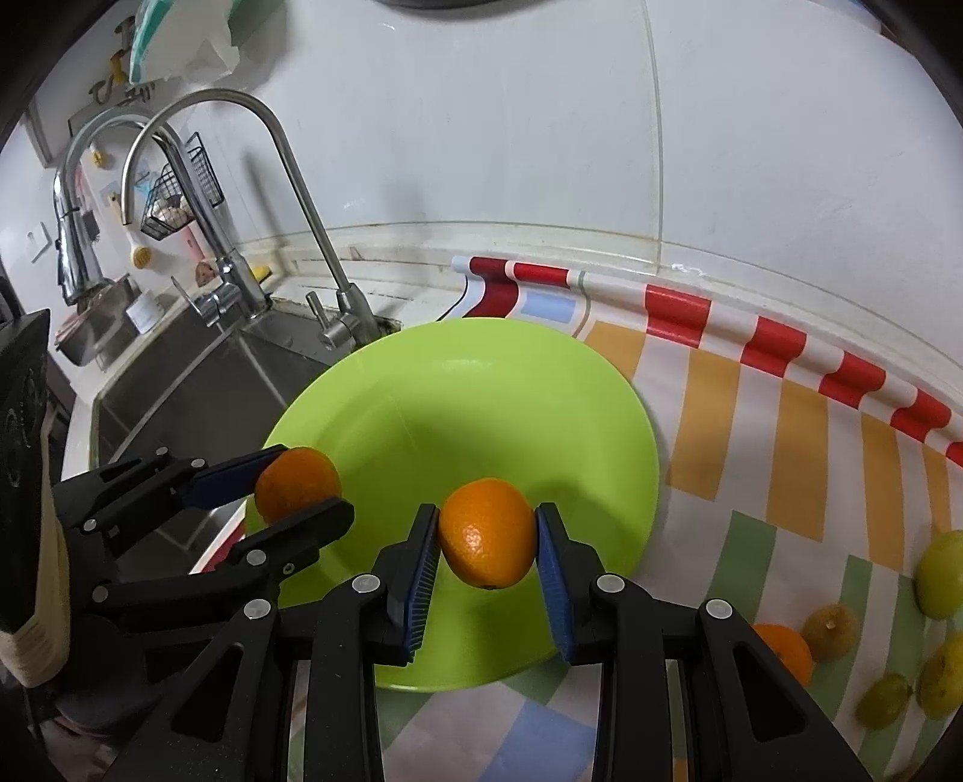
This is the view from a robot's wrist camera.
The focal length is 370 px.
Rotating the picture 90 degrees counterclockwise, which would sit farther left, the round orange fruit at 486,522 or the sink tap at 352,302?
the sink tap
Measuring in pixels up from the bottom edge of the photo, is the round orange fruit at 486,522 at a greater height than the sink tap?
no
